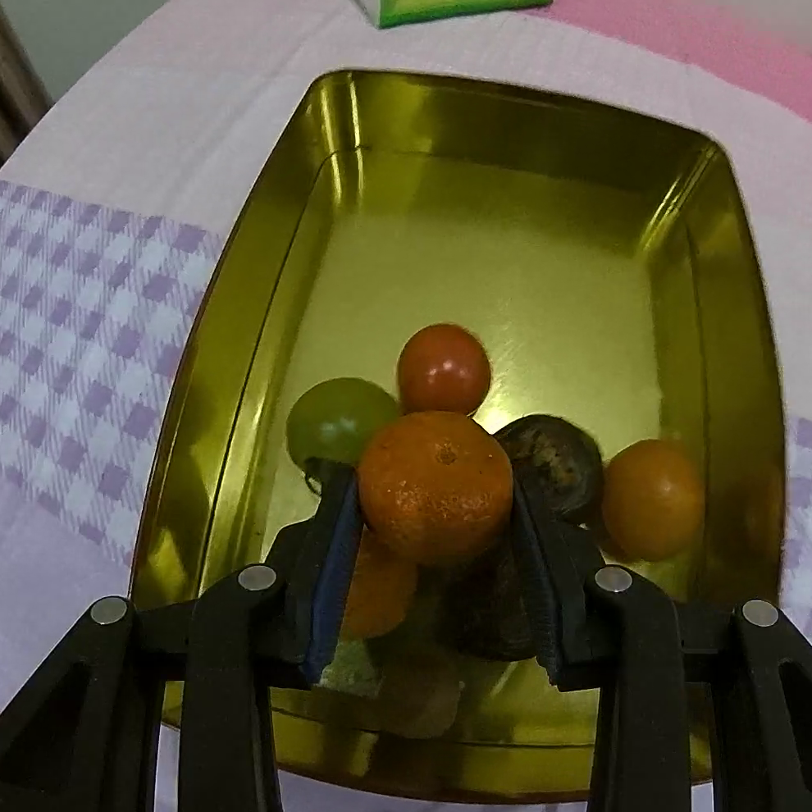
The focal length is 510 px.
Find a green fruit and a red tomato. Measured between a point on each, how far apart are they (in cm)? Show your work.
Green fruit: pixel (336, 415), depth ≈ 13.8 cm
Red tomato: pixel (443, 367), depth ≈ 15.0 cm
Gap across the image ≈ 3.3 cm
Depth gap = 15.0 − 13.8 = 1.2 cm
Total distance = √(gap across the image² + depth gap²) = √(3.3² + 1.2²) = 3.5 cm
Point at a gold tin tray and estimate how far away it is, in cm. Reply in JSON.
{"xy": [718, 222], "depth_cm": 17.4}
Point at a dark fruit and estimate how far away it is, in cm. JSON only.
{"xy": [551, 462], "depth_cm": 13.7}
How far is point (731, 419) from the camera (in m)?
0.153
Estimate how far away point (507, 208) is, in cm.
20.7
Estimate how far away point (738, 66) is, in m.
0.284
